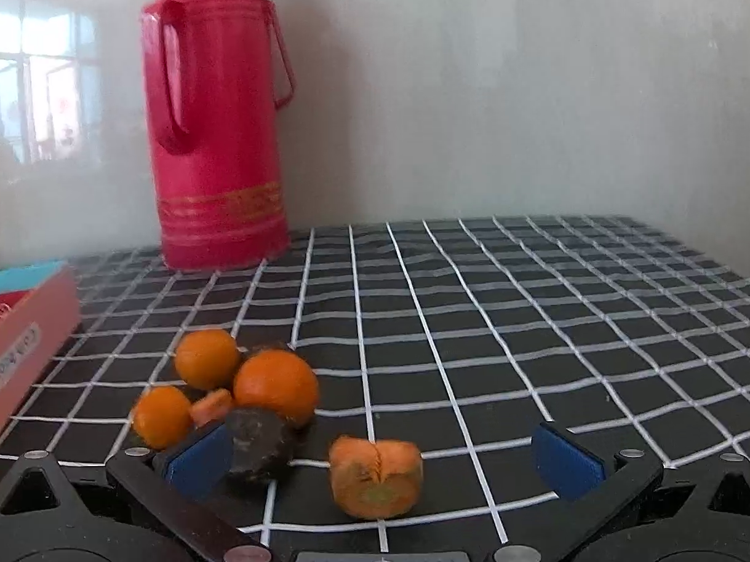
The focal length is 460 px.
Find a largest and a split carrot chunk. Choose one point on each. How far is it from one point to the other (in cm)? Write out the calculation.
Largest: pixel (276, 385), depth: about 20.5 cm
Split carrot chunk: pixel (377, 476), depth: about 15.7 cm
Offset across the image: about 5.3 cm
Depth offset = 20.5 - 15.7 = 4.8 cm
Distance = sqrt(offset across the image^2 + depth offset^2) = sqrt(5.3^2 + 4.8^2) = 7.2 cm
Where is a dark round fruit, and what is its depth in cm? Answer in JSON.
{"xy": [259, 445], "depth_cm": 18.2}
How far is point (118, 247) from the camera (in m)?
0.56
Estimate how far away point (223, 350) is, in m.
0.25
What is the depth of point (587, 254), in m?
0.46
